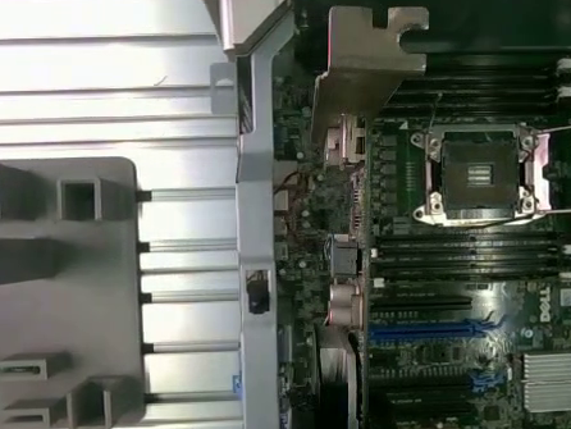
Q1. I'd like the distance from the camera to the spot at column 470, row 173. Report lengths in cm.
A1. 37.2 cm

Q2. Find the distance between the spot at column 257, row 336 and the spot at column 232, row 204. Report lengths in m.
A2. 0.186 m

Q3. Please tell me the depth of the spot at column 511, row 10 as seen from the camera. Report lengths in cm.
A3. 30.7 cm

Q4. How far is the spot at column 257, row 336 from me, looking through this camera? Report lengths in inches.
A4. 8.9 in

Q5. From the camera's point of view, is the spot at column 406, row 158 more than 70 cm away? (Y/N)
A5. N

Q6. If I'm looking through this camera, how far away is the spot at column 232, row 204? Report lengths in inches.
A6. 15.7 in

